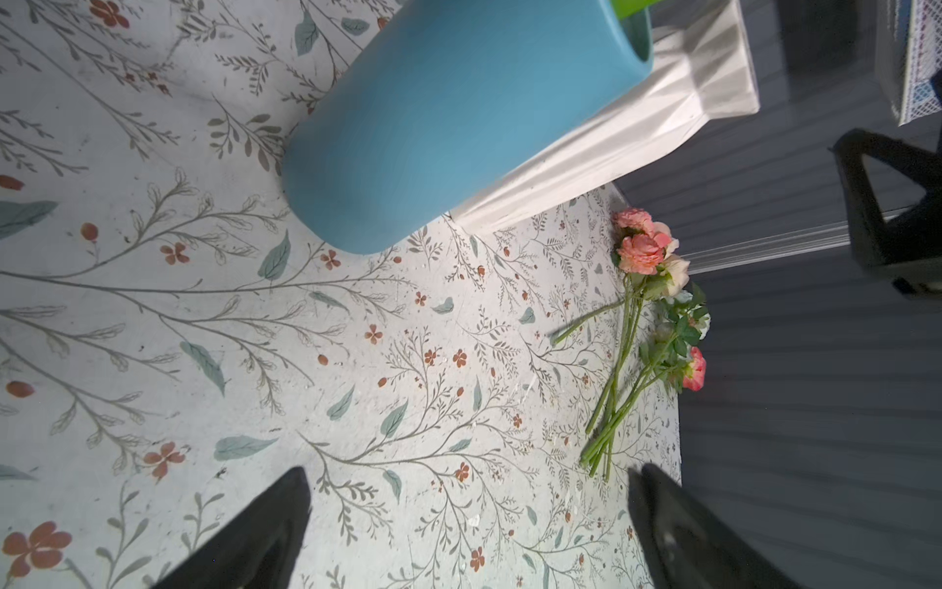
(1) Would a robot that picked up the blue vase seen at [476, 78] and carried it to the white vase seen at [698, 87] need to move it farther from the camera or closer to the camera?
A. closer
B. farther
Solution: B
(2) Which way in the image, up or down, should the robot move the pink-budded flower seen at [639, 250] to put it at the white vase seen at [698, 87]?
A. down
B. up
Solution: B
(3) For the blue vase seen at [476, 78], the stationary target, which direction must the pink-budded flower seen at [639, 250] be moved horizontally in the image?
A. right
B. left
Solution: B
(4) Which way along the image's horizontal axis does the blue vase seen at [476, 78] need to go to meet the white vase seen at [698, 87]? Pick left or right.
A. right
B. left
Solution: A
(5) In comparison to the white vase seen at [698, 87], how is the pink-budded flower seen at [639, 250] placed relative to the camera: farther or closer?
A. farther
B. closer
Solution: A
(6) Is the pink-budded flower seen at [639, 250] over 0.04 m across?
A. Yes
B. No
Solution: A
